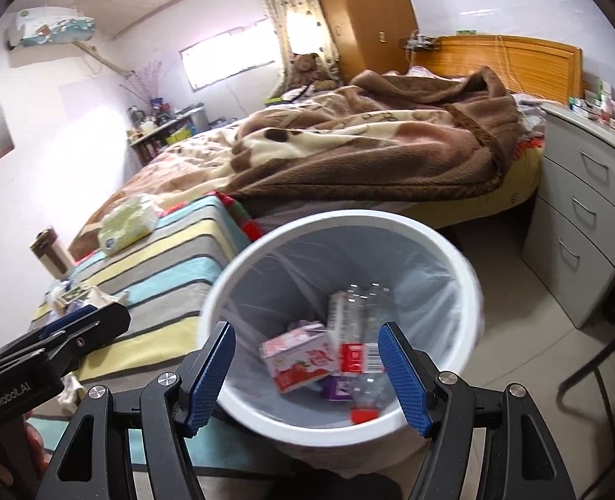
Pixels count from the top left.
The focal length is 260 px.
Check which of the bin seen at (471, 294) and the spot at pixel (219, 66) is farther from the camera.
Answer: The spot at pixel (219, 66)
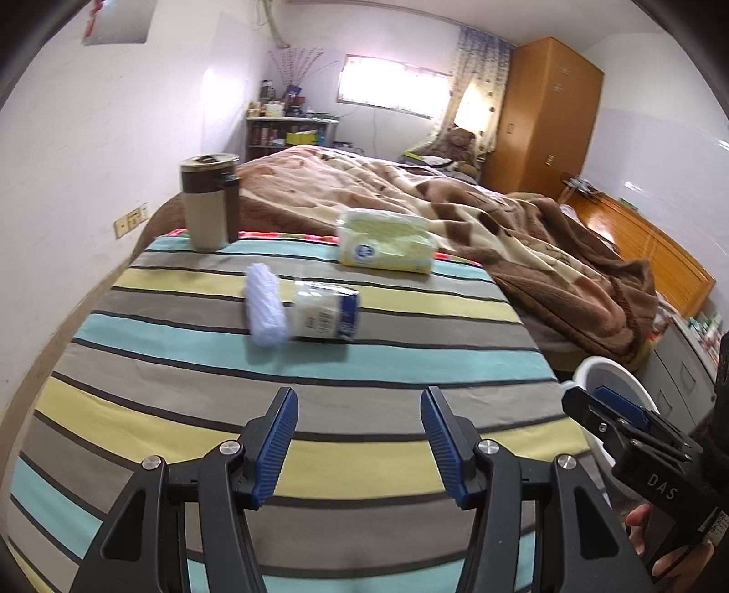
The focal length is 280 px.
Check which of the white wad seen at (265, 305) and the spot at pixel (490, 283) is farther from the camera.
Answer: The spot at pixel (490, 283)
